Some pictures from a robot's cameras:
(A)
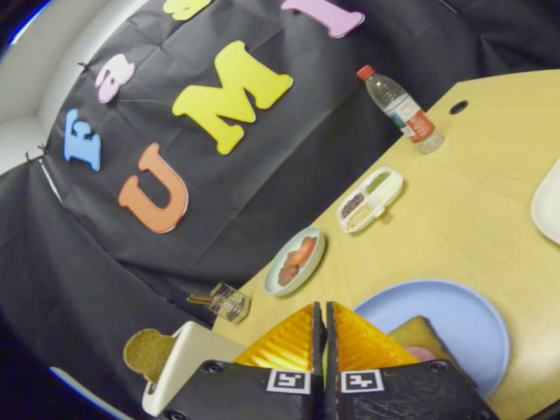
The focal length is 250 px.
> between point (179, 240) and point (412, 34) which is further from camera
Point (179, 240).
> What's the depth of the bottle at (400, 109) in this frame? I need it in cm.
37.6 cm.
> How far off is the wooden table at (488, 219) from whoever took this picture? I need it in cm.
20.6 cm.
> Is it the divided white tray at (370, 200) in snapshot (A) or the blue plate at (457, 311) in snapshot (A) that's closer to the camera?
The blue plate.
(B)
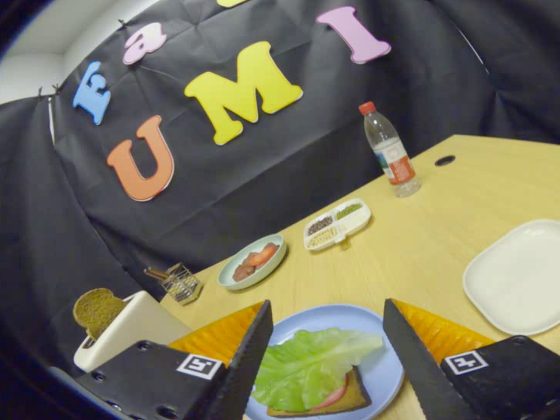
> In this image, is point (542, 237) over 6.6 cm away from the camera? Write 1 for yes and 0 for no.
1
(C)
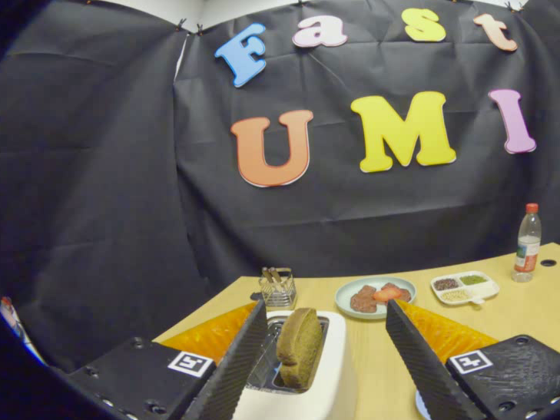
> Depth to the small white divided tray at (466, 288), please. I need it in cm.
44.8 cm.
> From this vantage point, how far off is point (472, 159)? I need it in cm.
67.2 cm.
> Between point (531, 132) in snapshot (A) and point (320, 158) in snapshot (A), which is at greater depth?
Point (320, 158) in snapshot (A).
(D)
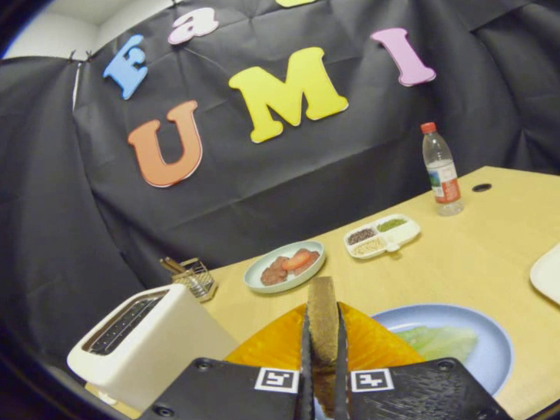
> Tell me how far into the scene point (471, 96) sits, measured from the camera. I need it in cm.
64.9 cm.
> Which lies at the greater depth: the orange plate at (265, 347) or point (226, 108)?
Point (226, 108).
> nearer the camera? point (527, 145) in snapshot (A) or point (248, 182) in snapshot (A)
Point (527, 145) in snapshot (A).
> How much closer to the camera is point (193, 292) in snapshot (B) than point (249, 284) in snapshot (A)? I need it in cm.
17.3 cm.
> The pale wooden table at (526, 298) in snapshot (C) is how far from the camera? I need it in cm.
29.8 cm.
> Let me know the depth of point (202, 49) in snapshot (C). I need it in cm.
91.0 cm.
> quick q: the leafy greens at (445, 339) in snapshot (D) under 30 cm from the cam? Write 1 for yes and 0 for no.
1
